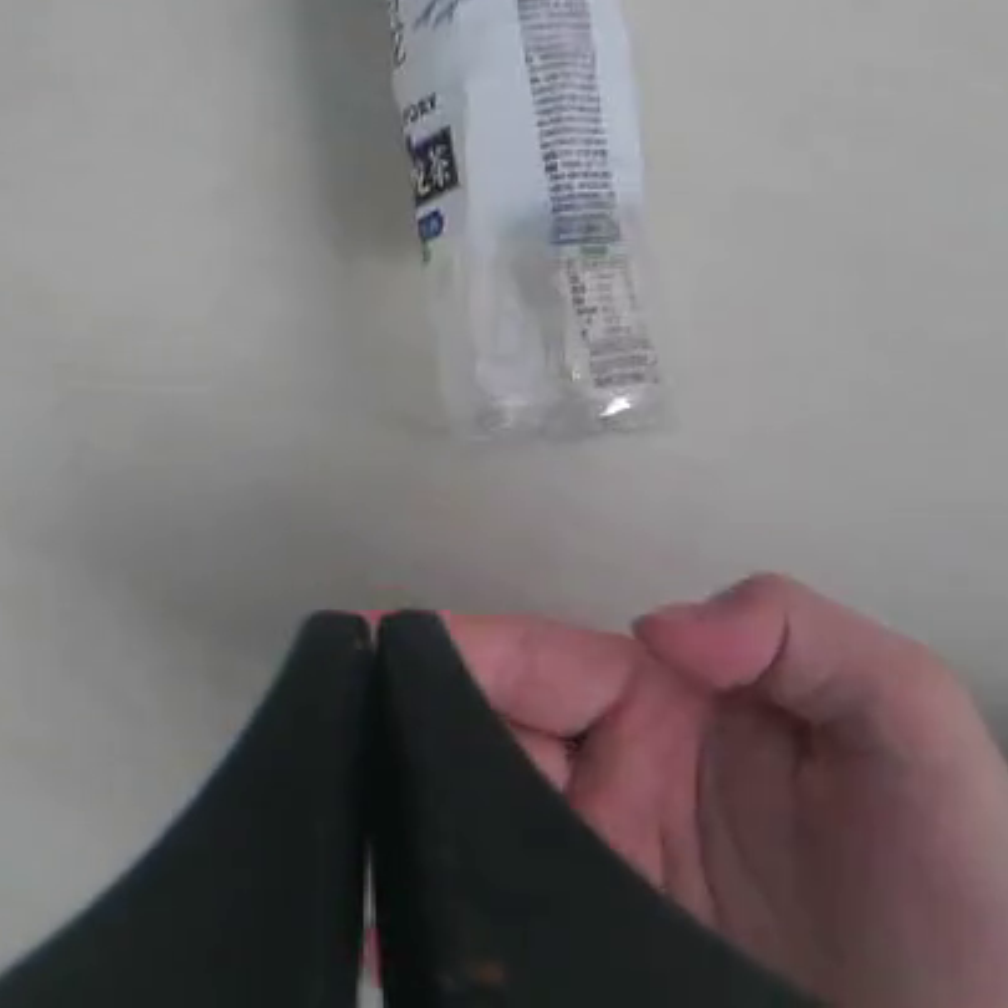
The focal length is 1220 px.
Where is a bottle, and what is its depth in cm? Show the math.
Location: (518, 113)
Edge pixels: (403, 134), (635, 107)
Span in pixels = √((635 − 403)² + (134 − 107)²) = 234 px
Physical span ≈ 6.2 cm
Distance from the camera = focal length × physical span ÷ span in pixels = 1220 × 6.2 ÷ 234 = 32.3 cm
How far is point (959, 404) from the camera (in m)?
0.35
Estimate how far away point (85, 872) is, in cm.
38.0
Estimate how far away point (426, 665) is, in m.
0.10
